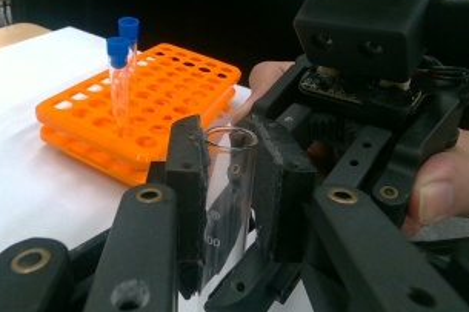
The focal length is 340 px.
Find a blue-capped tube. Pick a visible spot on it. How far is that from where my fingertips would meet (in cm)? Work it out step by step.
Where the fingertips would meet: pixel (220, 145), depth ≈ 11.2 cm
Blue-capped tube: pixel (117, 43), depth ≈ 24.5 cm
Forward = object depth - fingertip depth = 24.5 - 11.2 = 13.3 cm
Right of the fingertips ≈ -6.3 cm
Down from the fingertips ≈ -7.3 cm
Distance = sqrt(forward^2 + right^2 + down^2) = sqrt(13.3^2 + (-6.3)^2 + (-7.3)^2) = 16.4 cm
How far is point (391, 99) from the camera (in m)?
0.125
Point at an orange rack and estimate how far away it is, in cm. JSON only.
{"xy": [182, 82], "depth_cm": 38.1}
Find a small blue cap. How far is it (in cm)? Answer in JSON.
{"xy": [128, 22], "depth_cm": 27.4}
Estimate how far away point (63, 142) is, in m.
0.302
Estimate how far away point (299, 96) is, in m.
0.155
